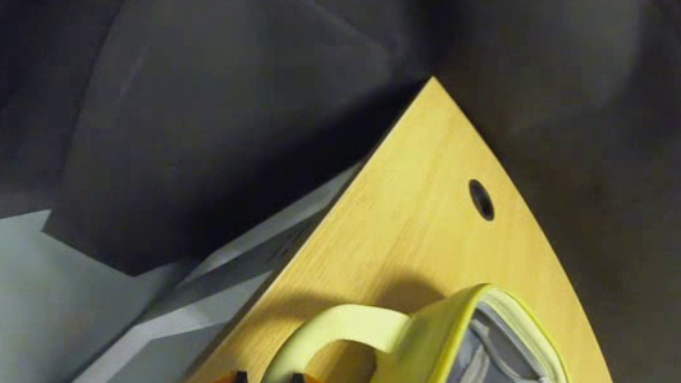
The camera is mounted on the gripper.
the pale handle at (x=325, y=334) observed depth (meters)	0.18
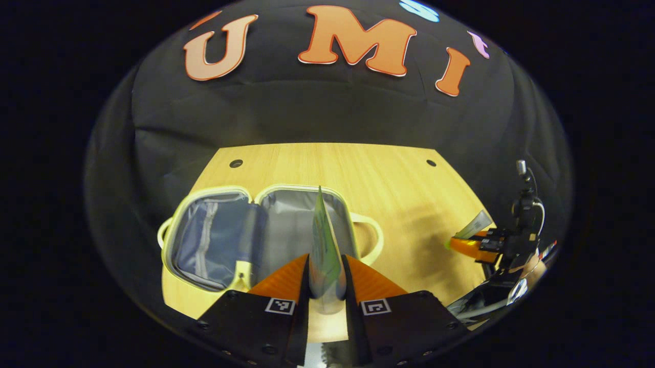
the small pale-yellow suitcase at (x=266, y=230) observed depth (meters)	0.36
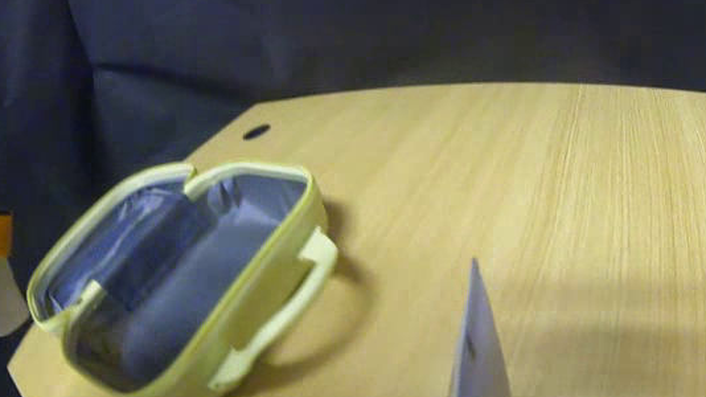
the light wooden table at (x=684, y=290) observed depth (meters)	0.23
